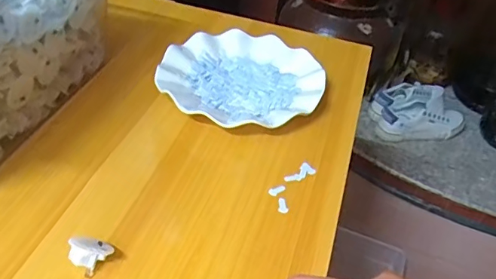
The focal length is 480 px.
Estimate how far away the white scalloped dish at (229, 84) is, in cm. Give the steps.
Edges: (153, 79), (326, 78)
Physical size ≈ 19.9 cm
Size in pixels = sqrt((326 - 153)^2 + (79 - 78)^2) = 173 px
Distance from the camera = focal length * physical size / size in pixels = 480 * 19.9 / 173 = 55.2 cm
